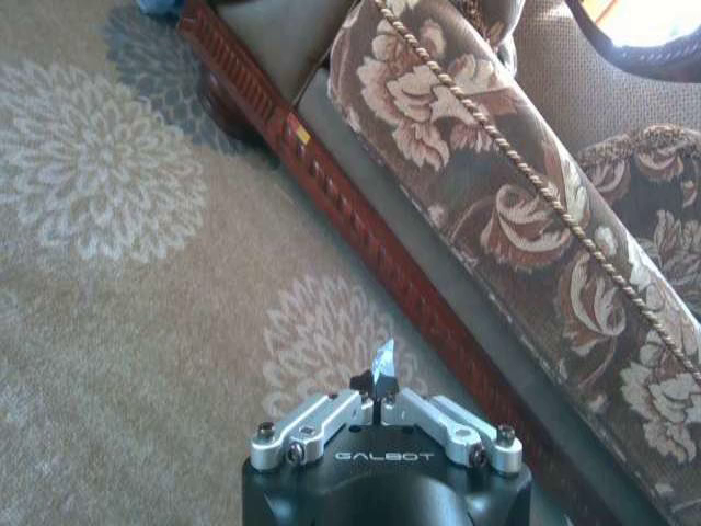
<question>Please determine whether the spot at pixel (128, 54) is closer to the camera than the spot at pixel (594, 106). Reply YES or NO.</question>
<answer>YES</answer>
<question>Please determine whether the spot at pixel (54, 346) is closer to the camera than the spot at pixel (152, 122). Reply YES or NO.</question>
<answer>YES</answer>
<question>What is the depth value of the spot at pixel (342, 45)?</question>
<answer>60.1cm.</answer>
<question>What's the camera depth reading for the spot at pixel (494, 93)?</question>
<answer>Its depth is about 58.3cm.</answer>
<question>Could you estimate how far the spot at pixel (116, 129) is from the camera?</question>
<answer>62.7cm or so.</answer>
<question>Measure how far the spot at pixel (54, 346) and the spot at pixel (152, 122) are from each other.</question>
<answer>roughly 38.8cm</answer>
